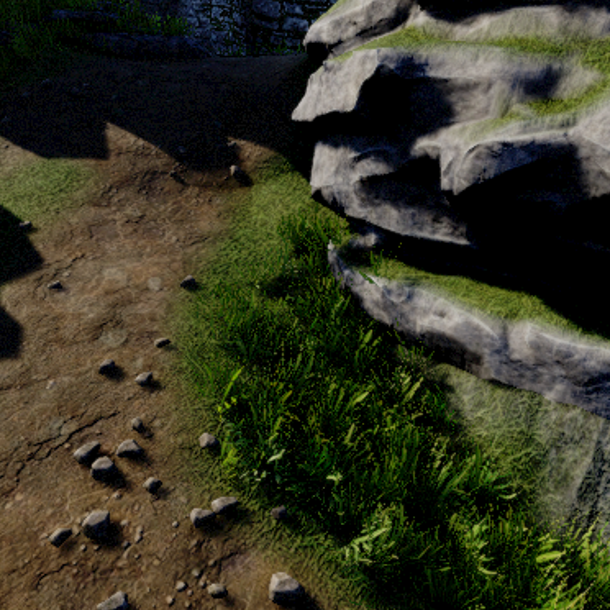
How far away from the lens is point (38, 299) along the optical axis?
7.99 meters

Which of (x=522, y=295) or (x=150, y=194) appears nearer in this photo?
(x=522, y=295)

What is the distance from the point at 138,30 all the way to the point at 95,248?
10559 millimetres

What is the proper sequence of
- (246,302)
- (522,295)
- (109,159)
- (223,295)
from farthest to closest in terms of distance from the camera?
(109,159), (223,295), (246,302), (522,295)

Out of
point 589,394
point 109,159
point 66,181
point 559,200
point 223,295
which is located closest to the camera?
point 559,200

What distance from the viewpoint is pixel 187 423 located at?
22.3ft

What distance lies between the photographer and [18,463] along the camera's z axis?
236 inches

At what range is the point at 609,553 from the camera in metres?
6.19

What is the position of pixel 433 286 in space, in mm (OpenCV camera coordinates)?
(1868, -314, 7594)

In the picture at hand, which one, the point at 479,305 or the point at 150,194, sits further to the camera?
the point at 150,194

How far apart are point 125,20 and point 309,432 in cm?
1497

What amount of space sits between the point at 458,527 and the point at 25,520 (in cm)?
472

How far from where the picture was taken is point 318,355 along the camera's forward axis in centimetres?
789

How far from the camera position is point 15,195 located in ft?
32.8

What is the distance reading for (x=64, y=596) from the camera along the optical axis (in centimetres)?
515

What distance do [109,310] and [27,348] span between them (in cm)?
125

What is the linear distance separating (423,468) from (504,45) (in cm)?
537

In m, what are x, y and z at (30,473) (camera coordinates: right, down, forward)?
(-2.97, 1.77, 5.95)

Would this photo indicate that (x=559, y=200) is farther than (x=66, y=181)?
No

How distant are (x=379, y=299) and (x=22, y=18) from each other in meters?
13.8

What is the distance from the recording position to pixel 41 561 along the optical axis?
17.5ft

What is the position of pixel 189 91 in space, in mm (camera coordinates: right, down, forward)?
(-3100, -5792, 13551)

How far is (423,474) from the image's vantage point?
22.4 ft
